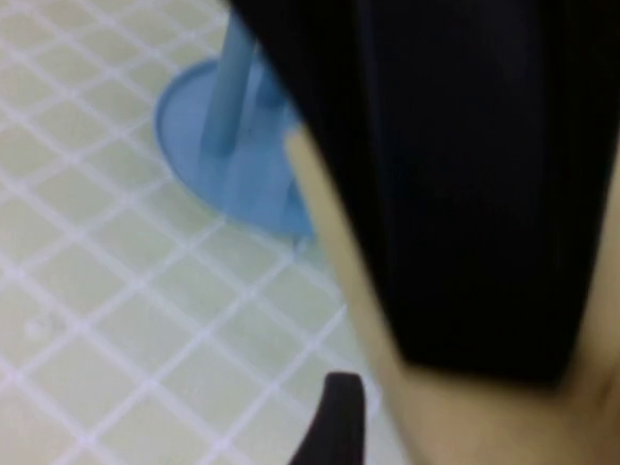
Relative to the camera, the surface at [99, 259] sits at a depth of 13.4in.
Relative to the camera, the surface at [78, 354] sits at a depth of 12.1in.
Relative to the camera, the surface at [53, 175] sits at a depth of 14.4in.
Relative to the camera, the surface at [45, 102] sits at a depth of 15.7in.
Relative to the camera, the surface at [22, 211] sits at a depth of 13.7in.
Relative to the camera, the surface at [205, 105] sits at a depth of 16.8in.
